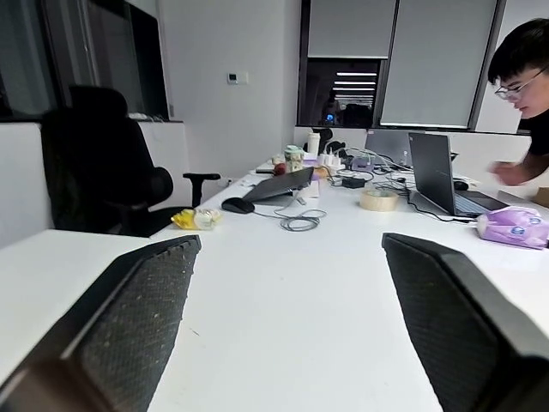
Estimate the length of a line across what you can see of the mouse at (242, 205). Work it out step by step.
True span ≈ 9.1 cm
Opposite edges: (222, 203), (254, 207)
Span in the image = √((254 - 222)² + (207 - 203)²) = 32 px
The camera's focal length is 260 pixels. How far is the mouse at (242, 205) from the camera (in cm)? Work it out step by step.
Distance from the camera = focal length × true span / span in the image = 260 × 9.1 / 32 = 73.9 cm
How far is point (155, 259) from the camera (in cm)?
7.0
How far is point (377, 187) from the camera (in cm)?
104.6
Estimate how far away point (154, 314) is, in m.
0.068
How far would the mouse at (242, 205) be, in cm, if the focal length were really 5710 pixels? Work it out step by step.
Distance from the camera = focal length × true span / span in the image = 5710 × 9.1 / 32 = 1623.8 cm
